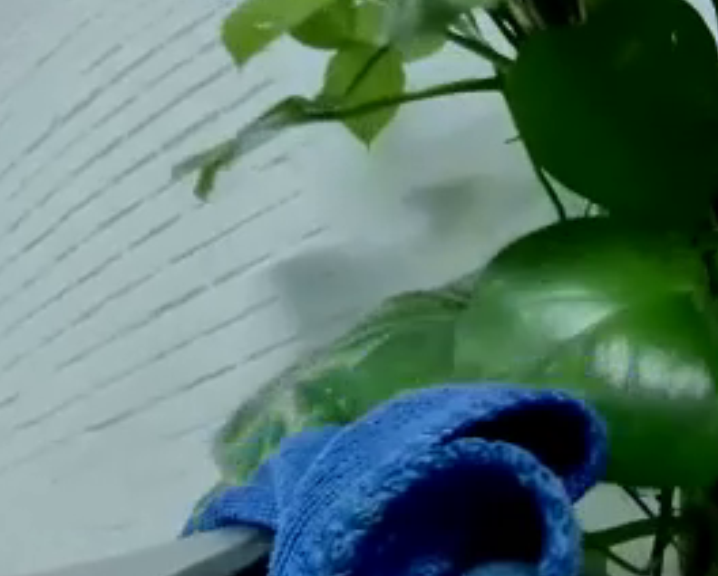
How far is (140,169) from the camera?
682mm

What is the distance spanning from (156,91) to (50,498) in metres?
0.898

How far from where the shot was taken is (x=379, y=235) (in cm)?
61.6

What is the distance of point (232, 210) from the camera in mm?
652

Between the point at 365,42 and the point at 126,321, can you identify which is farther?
the point at 126,321

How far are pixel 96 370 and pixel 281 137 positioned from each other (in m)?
0.553

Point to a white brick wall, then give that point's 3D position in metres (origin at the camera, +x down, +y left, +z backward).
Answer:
(66, 229), at (-0.124, 0.579, -0.704)

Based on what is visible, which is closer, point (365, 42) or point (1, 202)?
point (365, 42)

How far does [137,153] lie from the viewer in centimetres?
68.4

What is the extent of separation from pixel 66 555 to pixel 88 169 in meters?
0.863

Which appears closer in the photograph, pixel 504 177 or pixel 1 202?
pixel 504 177

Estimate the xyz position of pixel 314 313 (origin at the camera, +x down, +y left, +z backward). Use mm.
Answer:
(40, 69, -627)

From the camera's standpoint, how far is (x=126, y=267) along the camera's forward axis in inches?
26.73

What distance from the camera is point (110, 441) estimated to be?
67.8cm

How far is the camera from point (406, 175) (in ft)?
2.010

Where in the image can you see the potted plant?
(681, 349)

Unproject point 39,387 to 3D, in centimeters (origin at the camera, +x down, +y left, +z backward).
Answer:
(20.5, 67.3, -70.8)

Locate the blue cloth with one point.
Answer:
(406, 552)

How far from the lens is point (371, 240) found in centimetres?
61.8

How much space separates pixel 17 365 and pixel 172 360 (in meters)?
0.428
